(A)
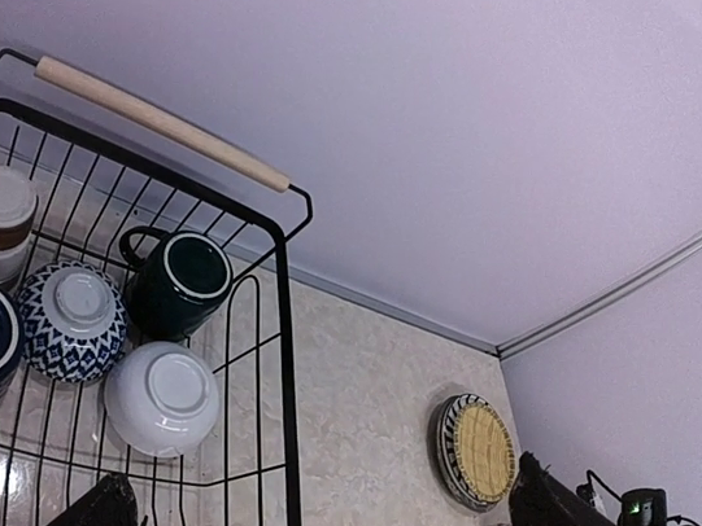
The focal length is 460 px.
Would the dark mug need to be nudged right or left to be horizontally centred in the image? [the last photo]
right
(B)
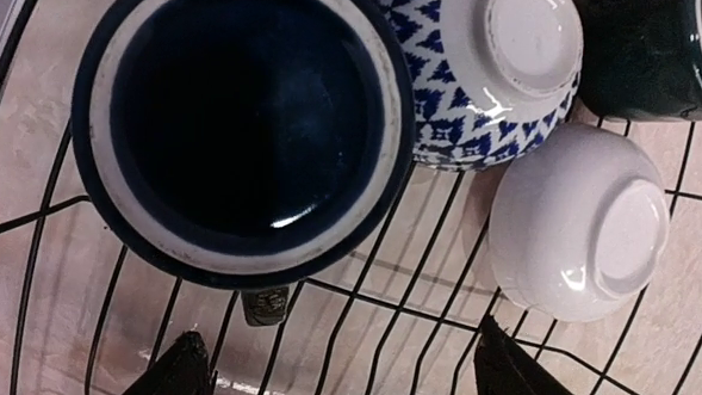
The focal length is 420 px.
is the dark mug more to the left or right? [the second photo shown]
right
